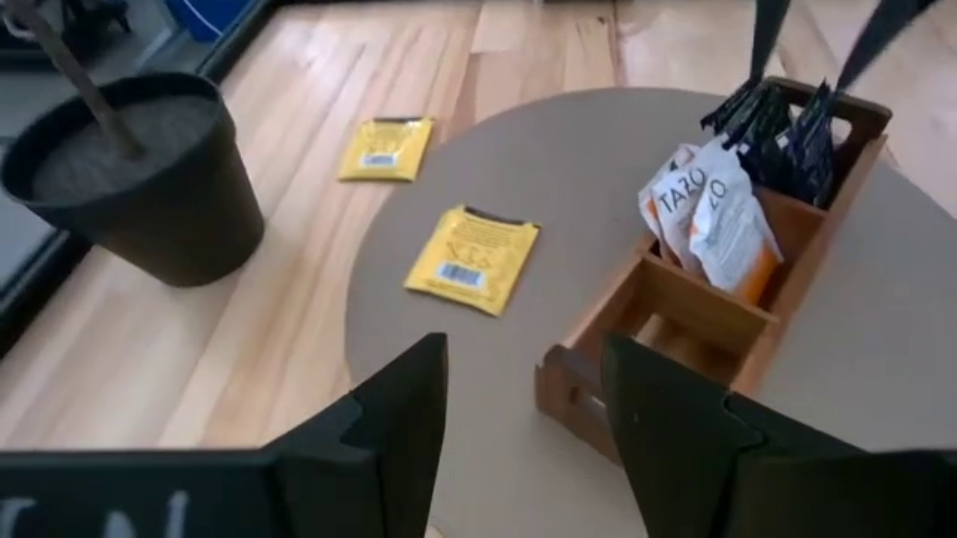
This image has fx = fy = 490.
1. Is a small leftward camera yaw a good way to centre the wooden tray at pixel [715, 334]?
No.
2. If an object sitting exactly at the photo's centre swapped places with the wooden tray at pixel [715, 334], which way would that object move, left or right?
Right.
